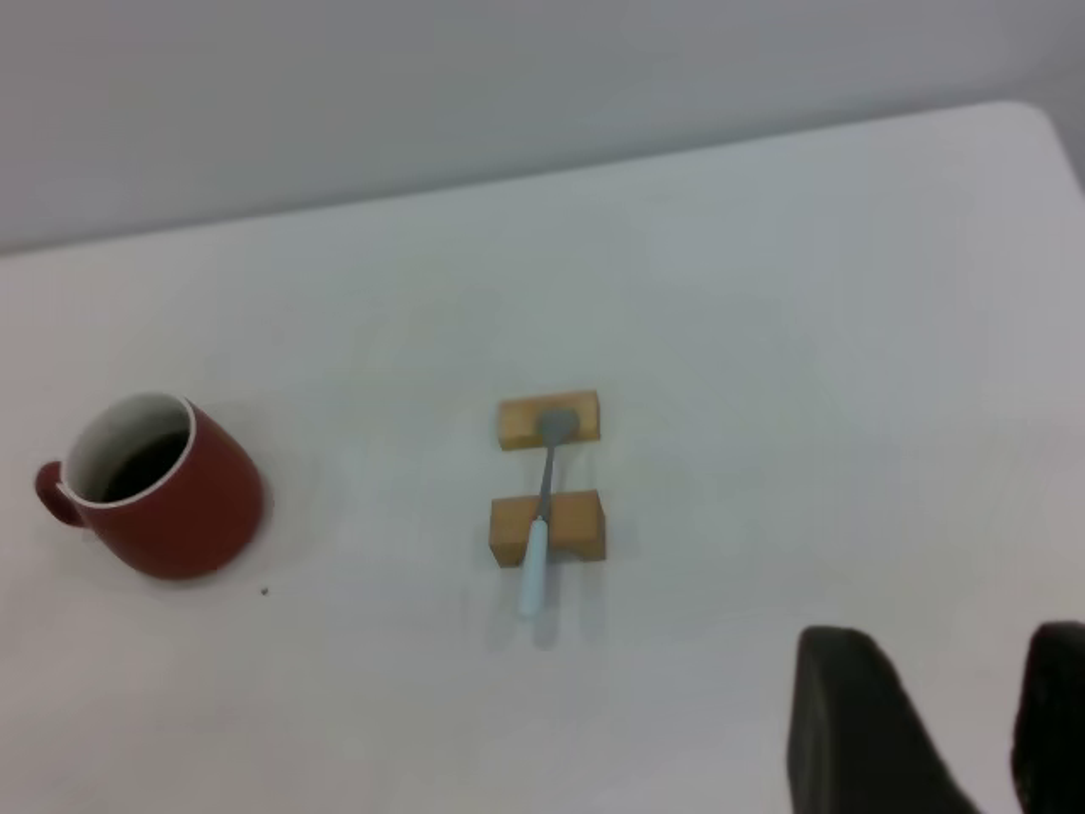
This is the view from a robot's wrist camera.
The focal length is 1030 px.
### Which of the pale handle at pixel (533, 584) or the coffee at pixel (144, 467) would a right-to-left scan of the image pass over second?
the coffee

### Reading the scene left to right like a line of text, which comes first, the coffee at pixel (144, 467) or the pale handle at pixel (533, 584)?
the coffee

